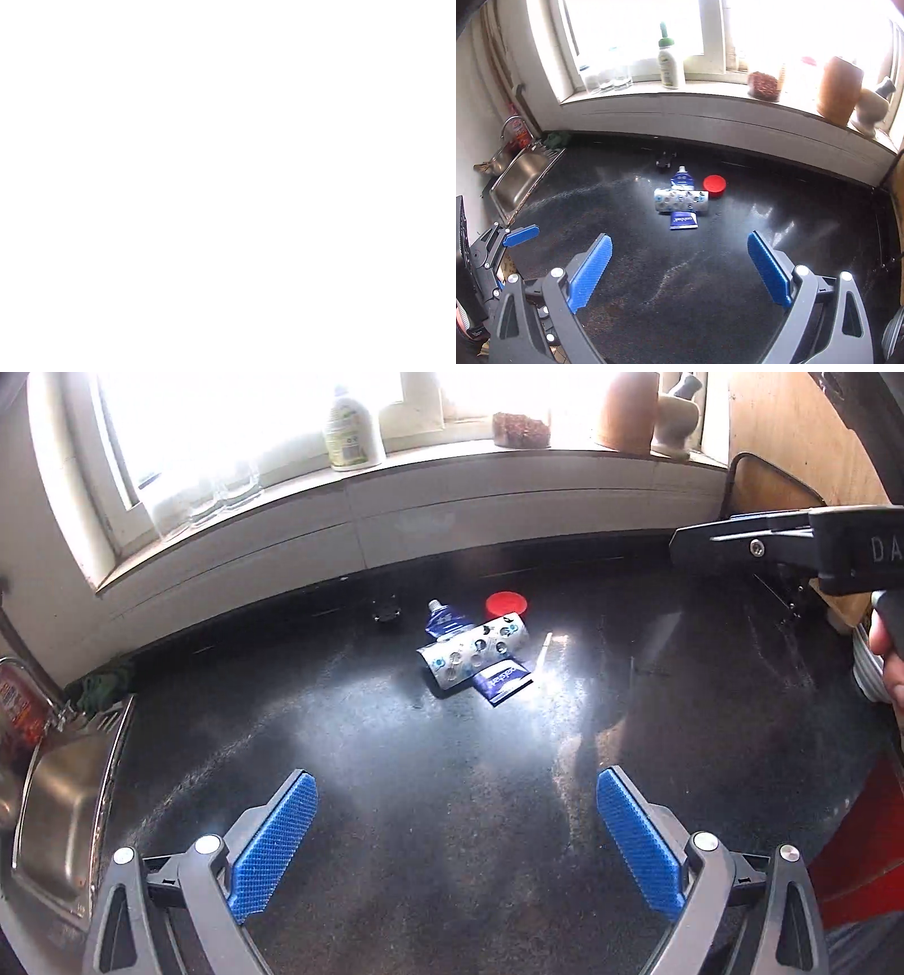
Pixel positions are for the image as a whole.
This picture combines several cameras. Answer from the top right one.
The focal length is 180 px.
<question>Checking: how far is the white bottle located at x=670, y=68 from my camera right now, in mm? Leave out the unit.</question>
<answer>337</answer>
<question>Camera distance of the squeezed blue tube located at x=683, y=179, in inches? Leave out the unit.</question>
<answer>16.0</answer>
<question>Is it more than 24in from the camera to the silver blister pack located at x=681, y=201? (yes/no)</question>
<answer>no</answer>
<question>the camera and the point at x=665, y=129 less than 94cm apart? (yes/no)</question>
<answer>yes</answer>
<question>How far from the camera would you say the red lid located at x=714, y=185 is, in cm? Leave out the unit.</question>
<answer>37.7</answer>
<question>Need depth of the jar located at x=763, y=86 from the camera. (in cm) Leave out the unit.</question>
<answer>29.4</answer>
